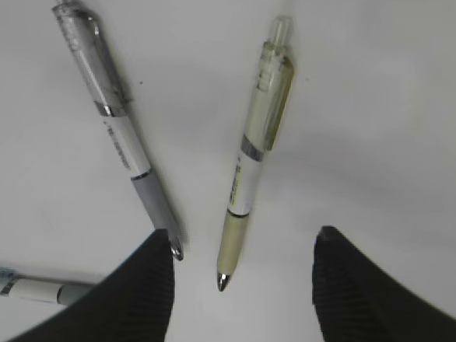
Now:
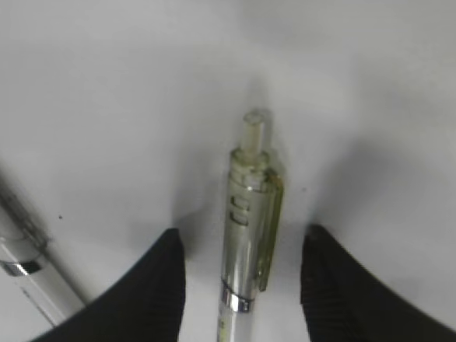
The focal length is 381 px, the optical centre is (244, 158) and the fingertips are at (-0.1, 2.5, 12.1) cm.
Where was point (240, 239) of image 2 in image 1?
[260, 102]
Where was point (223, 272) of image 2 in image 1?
[245, 128]
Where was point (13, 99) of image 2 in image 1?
out of view
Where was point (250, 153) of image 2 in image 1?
[276, 43]
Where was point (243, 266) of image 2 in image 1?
[259, 122]
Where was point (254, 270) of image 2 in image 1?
[266, 128]
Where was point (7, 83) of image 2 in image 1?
out of view
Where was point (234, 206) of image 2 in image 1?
[260, 78]
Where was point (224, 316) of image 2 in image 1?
[241, 162]
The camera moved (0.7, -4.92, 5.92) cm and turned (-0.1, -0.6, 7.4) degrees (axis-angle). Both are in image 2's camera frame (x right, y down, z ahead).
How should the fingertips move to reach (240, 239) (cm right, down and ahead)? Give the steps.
Match in image 1: (260, 102)
Lens distortion: small
With the camera's turn undone = (260, 102) rotated by (0.1, 0.6, -7.4) degrees = (257, 99)
Disparity in y = 99 - 239 = -140 px
Pixels from centre = 99 - 158 = -59 px
Depth = (focal length * move down - pixels from centre * move ahead) / disparity = (381 * (-4.92) - (-59) * 5.92) / (-140) = (-1874.52 - (-349.28)) / (-140) = -1525.24 / (-140) = 10.9 cm
Right of the camera = (x - centre x) * depth / focal length = (240 - 244) * 10.9 / 381 = -0.1 cm
Down from the camera = (y - centre y) * depth / focal length = (239 - 158) * 10.9 / 381 = 2.3 cm
From the fingertips = (right, down, depth) - fingertips = (-0.1, 2.3, 10.9) - (-0.1, 2.5, 12.1) = (0.0, -0.2, -1.2) cm
Between the fingers? yes
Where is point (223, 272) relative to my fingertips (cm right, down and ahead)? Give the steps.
Match in image 1: (245, 128)
Lens distortion: small
With the camera's turn undone = (245, 128) rotated by (0.1, 0.6, -7.4) degrees = (245, 127)
Disparity in y = 127 - 272 = -145 px
Pixels from centre = 127 - 158 = -31 px
Depth = (focal length * move down - pixels from centre * move ahead) / disparity = (381 * (-4.92) - (-31) * 5.92) / (-145) = (-1874.52 - (-183.52)) / (-145) = -1691 / (-145) = 11.7 cm
Right of the camera = (x - centre x) * depth / focal length = (223 - 244) * 11.7 / 381 = -0.6 cm
Down from the camera = (y - centre y) * depth / focal length = (272 - 158) * 11.7 / 381 = 3.5 cm
From the fingertips = (right, down, depth) - fingertips = (-0.6, 3.5, 11.7) - (-0.1, 2.5, 12.1) = (-0.5, 1.0, -0.4) cm
Between the fingers? yes
